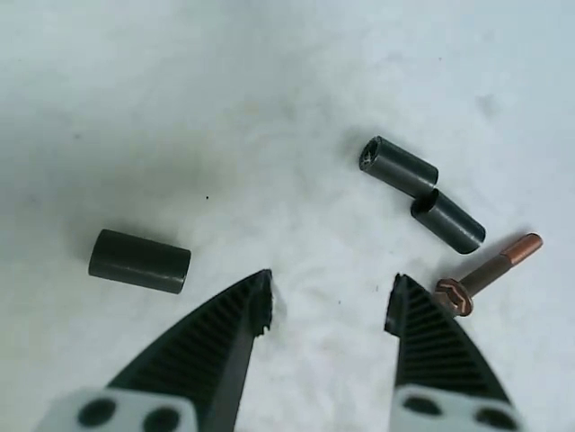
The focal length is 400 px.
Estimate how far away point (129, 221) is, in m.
0.156
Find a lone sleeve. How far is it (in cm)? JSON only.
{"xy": [138, 261], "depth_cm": 14.5}
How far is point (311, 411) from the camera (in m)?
0.179
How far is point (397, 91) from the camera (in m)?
0.198
